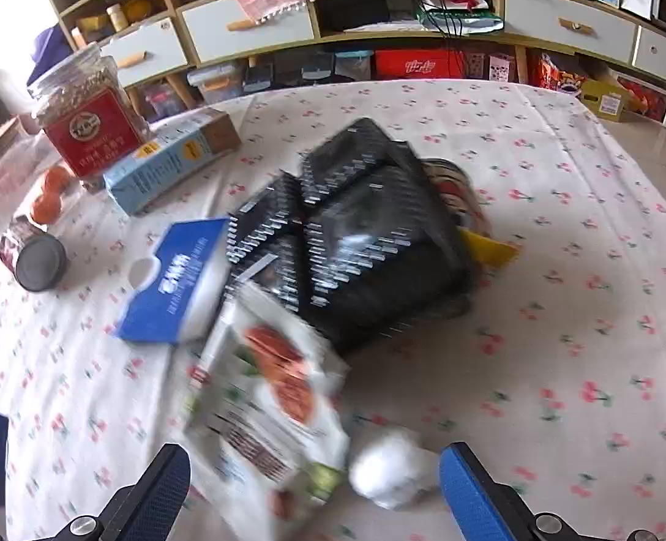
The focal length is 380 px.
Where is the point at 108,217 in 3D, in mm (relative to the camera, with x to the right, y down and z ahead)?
(-205, -59, 307)

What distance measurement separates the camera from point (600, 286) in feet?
0.63

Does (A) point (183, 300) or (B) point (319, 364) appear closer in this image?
(B) point (319, 364)

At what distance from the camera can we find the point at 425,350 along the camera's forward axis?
0.605 ft

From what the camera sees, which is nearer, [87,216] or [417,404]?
[417,404]

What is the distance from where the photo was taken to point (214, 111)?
0.31m

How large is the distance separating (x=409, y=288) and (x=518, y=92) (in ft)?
1.17

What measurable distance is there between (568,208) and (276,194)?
205mm

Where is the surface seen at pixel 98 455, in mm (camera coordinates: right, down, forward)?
(-133, 97, 164)

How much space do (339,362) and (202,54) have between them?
120.0 cm

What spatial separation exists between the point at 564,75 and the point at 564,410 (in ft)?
3.83

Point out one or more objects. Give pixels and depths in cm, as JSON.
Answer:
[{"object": "black compartment tray", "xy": [363, 243], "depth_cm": 13.7}, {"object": "blue tissue pack", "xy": [173, 292], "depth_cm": 19.8}, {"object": "crumpled white paper ball", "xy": [390, 469], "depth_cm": 13.1}]

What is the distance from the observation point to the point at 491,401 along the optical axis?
0.16 m

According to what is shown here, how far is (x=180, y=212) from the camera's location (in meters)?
0.28

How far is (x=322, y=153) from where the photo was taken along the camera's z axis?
191mm

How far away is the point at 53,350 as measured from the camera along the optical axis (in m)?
0.22

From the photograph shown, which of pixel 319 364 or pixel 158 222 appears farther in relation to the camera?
pixel 158 222

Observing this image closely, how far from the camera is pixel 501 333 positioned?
18.4cm
